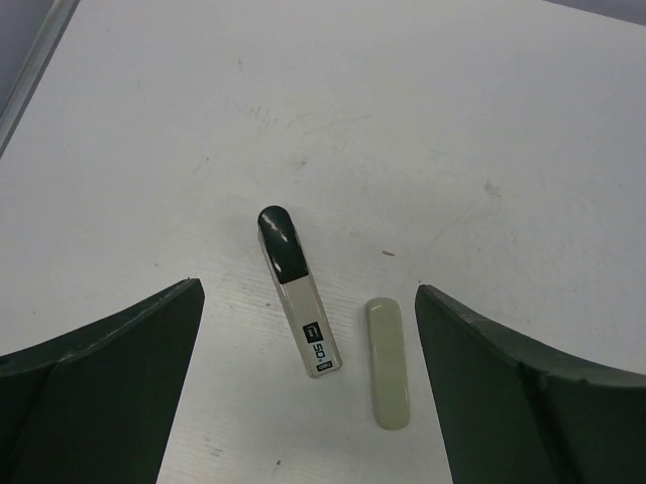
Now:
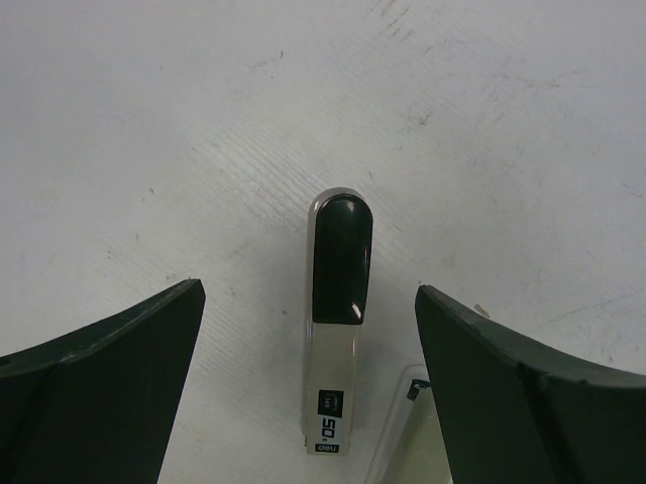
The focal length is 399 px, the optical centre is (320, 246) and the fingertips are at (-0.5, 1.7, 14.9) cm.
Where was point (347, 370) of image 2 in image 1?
[313, 306]
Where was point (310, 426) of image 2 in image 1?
[307, 354]
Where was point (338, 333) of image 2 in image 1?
[298, 284]
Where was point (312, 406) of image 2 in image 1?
[302, 340]
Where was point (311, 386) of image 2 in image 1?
[296, 327]
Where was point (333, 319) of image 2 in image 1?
[292, 277]
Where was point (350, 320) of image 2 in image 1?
[302, 274]
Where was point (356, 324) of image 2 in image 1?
[306, 275]
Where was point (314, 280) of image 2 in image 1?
[272, 259]
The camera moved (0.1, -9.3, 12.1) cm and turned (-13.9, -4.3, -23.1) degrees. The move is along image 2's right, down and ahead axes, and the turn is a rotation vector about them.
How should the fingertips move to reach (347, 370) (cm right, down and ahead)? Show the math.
In image 1: (313, 306)
Lens distortion: small
Corrected for the turn = (313, 306) rotated by (13.9, 4.3, 23.1) degrees = (339, 210)
Disparity in y = 210 - 370 = -160 px
Pixels from centre = 210 - 246 = -36 px
Depth = (focal length × move down - pixels from centre × move ahead) / disparity = (399 × (-9.3) - (-36) × 12.1) / (-160) = (-3710.7 - (-435.6)) / (-160) = -3275.1 / (-160) = 20.5 cm
Right of the camera = (x - centre x) × depth / focal length = (347 - 320) × 20.5 / 399 = 1.4 cm
Down from the camera = (y - centre y) × depth / focal length = (370 - 246) × 20.5 / 399 = 6.4 cm
Offset = (right, down, depth) - fingertips = (1.4, 6.4, 20.5) - (-0.5, 1.7, 14.9) = (1.9, 4.7, 5.6) cm
Between the fingers? no
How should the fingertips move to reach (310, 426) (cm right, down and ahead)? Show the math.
In image 1: (307, 354)
Lens distortion: small
Corrected for the turn = (307, 354) rotated by (13.9, 4.3, 23.1) degrees = (315, 250)
Disparity in y = 250 - 426 = -176 px
Pixels from centre = 250 - 246 = 4 px
Depth = (focal length × move down - pixels from centre × move ahead) / disparity = (399 × (-9.3) - 4 × 12.1) / (-176) = (-3710.7 - 48.4) / (-176) = -3759.1 / (-176) = 21.4 cm
Right of the camera = (x - centre x) × depth / focal length = (310 - 320) × 21.4 / 399 = -0.5 cm
Down from the camera = (y - centre y) × depth / focal length = (426 - 246) × 21.4 / 399 = 9.7 cm
Offset = (right, down, depth) - fingertips = (-0.5, 9.7, 21.4) - (-0.5, 1.7, 14.9) = (0.0, 8.0, 6.5) cm
Between the fingers? no
